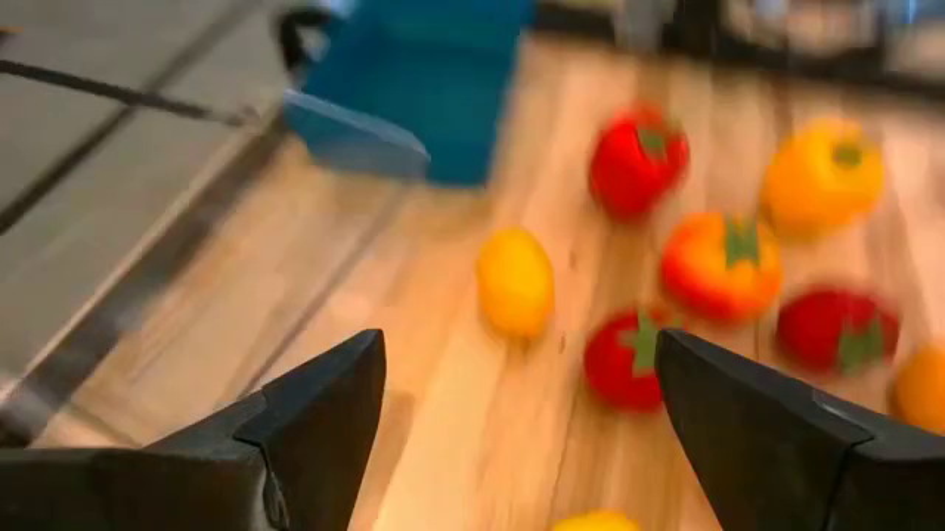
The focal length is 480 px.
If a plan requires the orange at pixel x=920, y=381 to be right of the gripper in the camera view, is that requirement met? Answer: yes
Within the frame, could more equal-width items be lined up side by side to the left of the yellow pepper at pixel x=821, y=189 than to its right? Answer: yes
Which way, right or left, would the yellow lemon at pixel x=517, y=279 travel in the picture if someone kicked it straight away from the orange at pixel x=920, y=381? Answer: left
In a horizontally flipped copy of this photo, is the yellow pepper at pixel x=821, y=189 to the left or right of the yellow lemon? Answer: left
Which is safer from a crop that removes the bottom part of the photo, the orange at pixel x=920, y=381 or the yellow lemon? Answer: the yellow lemon
